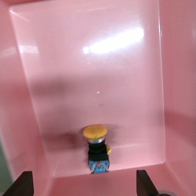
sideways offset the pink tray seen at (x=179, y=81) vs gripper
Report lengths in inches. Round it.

right 5in

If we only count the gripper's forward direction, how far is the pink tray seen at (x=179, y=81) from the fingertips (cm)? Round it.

8cm

